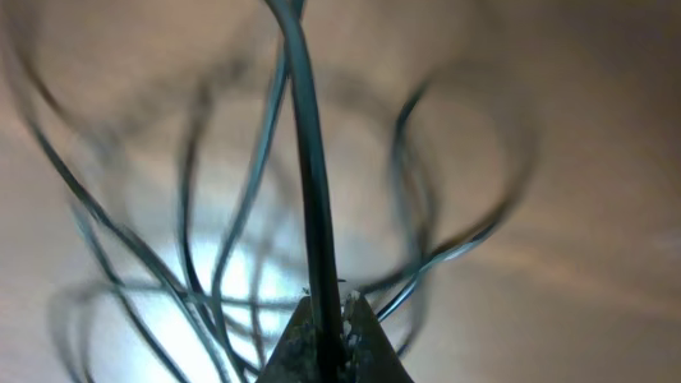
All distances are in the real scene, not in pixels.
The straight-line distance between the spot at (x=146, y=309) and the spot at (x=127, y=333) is 0.8 inches.
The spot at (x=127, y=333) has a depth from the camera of 9.8 inches.
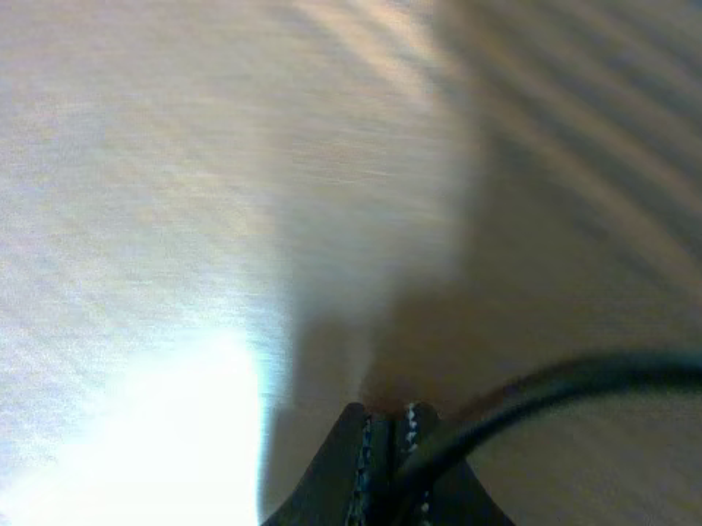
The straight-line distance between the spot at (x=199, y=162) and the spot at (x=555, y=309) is 3.3 inches.
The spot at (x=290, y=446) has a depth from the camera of 4.0 inches.
